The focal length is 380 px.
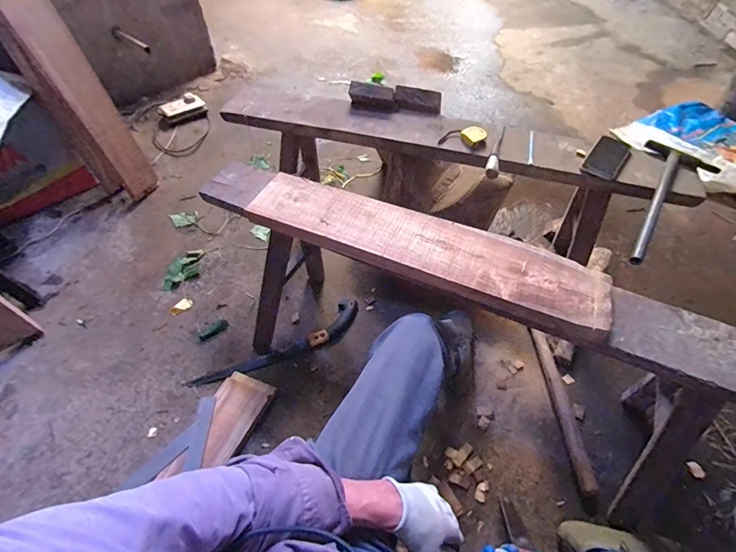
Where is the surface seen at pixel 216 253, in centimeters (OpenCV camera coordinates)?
(-53.9, -8.2, 136.5)

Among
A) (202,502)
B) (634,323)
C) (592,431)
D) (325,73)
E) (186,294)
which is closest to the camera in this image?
(202,502)

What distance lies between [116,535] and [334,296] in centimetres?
97.8

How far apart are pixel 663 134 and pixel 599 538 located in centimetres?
173.8

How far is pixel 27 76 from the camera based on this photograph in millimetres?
1236

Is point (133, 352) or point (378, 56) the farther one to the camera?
point (378, 56)

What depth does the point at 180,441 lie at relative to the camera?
93.2cm

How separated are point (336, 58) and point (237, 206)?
1.994 metres

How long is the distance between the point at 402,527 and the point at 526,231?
1.225 meters

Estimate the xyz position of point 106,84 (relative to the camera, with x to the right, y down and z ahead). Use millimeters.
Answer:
(-1138, -836, 1669)

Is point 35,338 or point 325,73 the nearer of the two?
point 35,338

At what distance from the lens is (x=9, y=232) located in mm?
1312

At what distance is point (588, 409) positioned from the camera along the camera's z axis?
101.1 cm

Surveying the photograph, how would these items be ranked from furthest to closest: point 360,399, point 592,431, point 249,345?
point 249,345 > point 592,431 > point 360,399

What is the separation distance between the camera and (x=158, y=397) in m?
1.053

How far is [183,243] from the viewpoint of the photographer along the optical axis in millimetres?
1357

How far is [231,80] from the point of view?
207.1 centimetres

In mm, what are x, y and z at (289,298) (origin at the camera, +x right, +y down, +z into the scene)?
(-260, 76, 1266)

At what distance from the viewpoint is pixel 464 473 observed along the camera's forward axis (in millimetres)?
919

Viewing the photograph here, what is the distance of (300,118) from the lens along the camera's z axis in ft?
3.425

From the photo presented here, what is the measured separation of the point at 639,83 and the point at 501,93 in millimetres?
741

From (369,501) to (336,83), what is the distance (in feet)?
7.075
